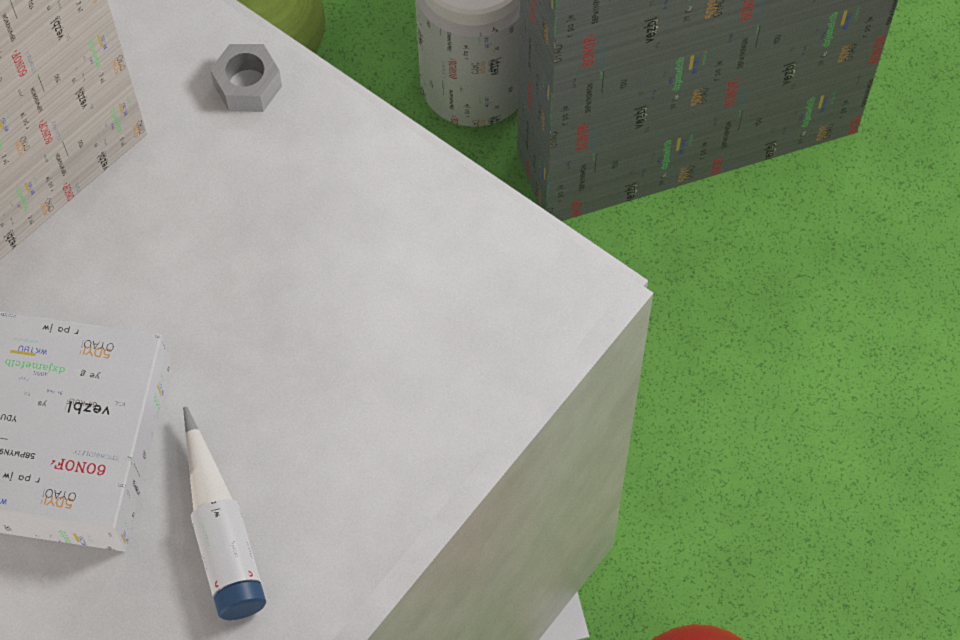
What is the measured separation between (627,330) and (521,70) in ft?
1.107

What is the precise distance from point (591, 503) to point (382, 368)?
0.210m

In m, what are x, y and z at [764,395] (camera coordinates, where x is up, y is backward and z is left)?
(-0.043, -1.198, -0.161)

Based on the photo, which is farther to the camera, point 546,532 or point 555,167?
point 555,167

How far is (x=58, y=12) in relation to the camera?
31.10 inches

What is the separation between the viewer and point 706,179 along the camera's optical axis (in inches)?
49.49

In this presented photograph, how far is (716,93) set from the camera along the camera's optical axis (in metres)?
1.167

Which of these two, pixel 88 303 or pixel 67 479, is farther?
pixel 88 303

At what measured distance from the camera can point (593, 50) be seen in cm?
108.2

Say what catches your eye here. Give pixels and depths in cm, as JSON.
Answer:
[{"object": "nut", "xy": [241, 62], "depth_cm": 91.1}]

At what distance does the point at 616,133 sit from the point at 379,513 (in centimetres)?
40.0

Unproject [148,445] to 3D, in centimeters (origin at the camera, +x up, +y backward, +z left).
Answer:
(-5.0, -83.8, 13.1)

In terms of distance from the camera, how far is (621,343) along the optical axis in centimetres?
87.6

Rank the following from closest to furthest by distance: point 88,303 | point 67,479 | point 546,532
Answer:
point 67,479
point 88,303
point 546,532

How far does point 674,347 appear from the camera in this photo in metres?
1.211

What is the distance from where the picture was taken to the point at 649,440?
3.895ft

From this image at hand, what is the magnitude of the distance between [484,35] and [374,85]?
0.423 feet

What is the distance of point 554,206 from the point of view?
1225 mm
